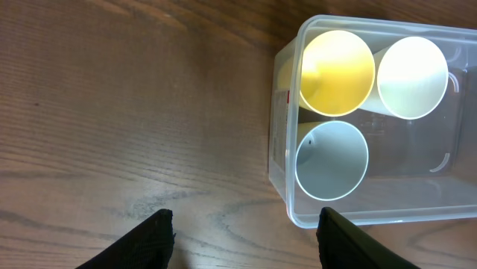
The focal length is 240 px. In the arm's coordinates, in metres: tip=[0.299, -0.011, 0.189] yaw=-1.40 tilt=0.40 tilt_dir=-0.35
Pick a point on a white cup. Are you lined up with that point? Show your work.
White cup: at (410, 87)
Going straight down, the gripper lands at: (205, 144)
Error right in the picture ≈ 0.201 m
Error up in the picture ≈ 0.068 m
Picture right, in the arm's axes = (cos(yaw), sin(yaw)) = (cos(-1.40), sin(-1.40)) = (0.170, -0.985)
Picture up, in the arm's axes = (-sin(yaw), cos(yaw)) = (0.985, 0.170)
Move = error right × picture right + error up × picture up = 0.201 × (0.170, -0.985) + 0.068 × (0.985, 0.170) = (0.101, -0.186) m
Goal = tip + move = (0.299, -0.011) + (0.101, -0.186) = (0.400, -0.197) m
Length of the move = √(0.101² + (-0.186)²) = 0.212 m
Lined up (within 0.02 m)? 0.212 ≥ 0.02, so no
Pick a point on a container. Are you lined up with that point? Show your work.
Container: at (418, 186)
Going straight down, the gripper lands at: (205, 144)
Error right in the picture ≈ 0.314 m
Error up in the picture ≈ -0.068 m
Picture right, in the arm's axes = (cos(yaw), sin(yaw)) = (cos(-1.40), sin(-1.40)) = (0.170, -0.985)
Picture up, in the arm's axes = (-sin(yaw), cos(yaw)) = (0.985, 0.170)
Move = error right × picture right + error up × picture up = 0.314 × (0.170, -0.985) + (-0.068) × (0.985, 0.170) = (-0.014, -0.321) m
Goal = tip + move = (0.299, -0.011) + (-0.014, -0.321) = (0.285, -0.332) m
Length of the move = √((-0.014)² + (-0.321)²) = 0.321 m
Lined up (within 0.02 m)? 0.321 ≥ 0.02, so no
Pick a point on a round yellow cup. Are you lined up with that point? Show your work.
Round yellow cup: at (338, 60)
Going straight down, the gripper lands at: (205, 144)
Error right in the picture ≈ 0.143 m
Error up in the picture ≈ 0.097 m
Picture right, in the arm's axes = (cos(yaw), sin(yaw)) = (cos(-1.40), sin(-1.40)) = (0.170, -0.985)
Picture up, in the arm's axes = (-sin(yaw), cos(yaw)) = (0.985, 0.170)
Move = error right × picture right + error up × picture up = 0.143 × (0.170, -0.985) + 0.097 × (0.985, 0.170) = (0.120, -0.124) m
Goal = tip + move = (0.299, -0.011) + (0.120, -0.124) = (0.419, -0.135) m
Length of the move = √(0.120² + (-0.124)²) = 0.173 m
Lined up (within 0.02 m)? 0.173 ≥ 0.02, so no
